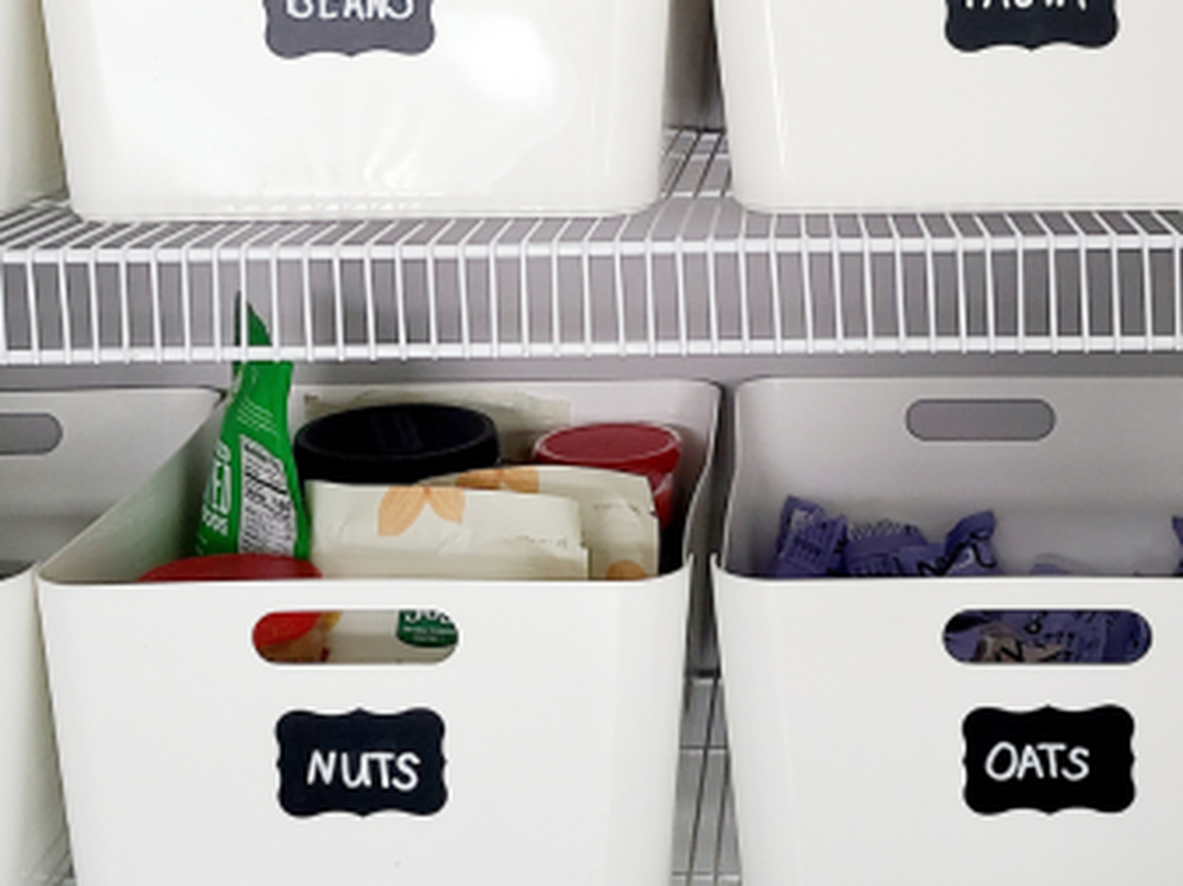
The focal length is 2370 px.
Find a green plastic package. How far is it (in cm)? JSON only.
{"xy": [257, 464], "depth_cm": 93.6}
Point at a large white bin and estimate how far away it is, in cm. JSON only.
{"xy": [484, 712], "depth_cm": 83.5}
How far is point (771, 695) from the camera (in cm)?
83.9
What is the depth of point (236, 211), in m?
0.84
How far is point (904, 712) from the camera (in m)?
0.84
